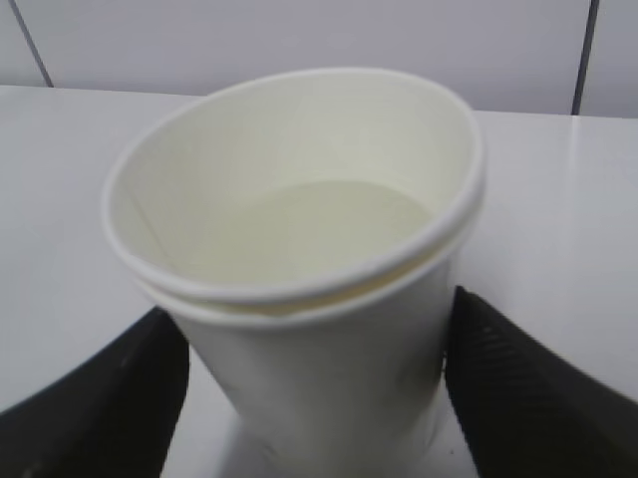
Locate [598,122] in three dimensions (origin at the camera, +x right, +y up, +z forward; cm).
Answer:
(13.9, 4.9, 24.7)

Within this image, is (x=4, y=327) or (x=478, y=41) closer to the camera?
(x=4, y=327)

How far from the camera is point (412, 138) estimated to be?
12.1 centimetres

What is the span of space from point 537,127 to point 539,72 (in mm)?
35

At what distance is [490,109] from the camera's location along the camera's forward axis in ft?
0.944

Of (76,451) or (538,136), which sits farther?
(538,136)

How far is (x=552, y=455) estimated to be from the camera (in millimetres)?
75

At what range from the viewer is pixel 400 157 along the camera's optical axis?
0.410 feet

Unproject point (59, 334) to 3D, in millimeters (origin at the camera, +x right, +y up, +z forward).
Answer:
(-101, -44, 191)

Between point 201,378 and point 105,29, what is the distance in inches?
12.49

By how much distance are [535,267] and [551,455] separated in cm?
11.5

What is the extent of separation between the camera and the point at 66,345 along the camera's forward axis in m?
0.186

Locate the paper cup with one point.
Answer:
(300, 289)

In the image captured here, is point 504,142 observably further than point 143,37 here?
No

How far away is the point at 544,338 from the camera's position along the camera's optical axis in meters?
0.156

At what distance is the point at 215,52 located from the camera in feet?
1.138

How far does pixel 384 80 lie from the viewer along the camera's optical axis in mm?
117

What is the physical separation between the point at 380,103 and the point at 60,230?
0.643 feet
